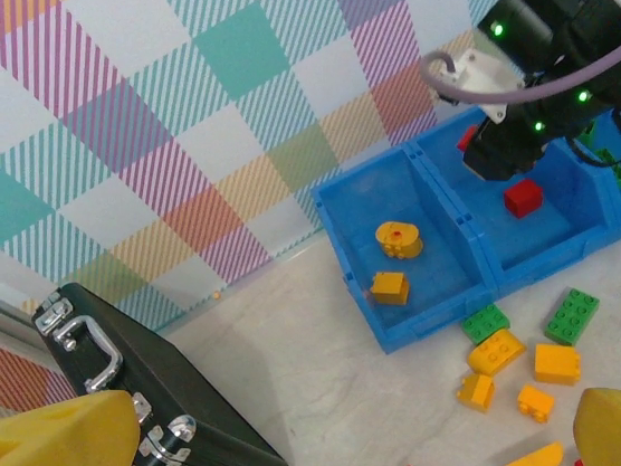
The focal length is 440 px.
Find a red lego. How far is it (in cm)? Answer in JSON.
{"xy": [522, 197], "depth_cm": 59.0}
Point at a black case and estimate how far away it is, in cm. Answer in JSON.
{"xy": [199, 454], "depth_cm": 36.9}
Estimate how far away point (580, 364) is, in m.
0.473
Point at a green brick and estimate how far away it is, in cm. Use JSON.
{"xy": [564, 330], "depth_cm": 48.2}
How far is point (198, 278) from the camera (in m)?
0.715
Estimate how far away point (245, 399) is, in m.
0.592
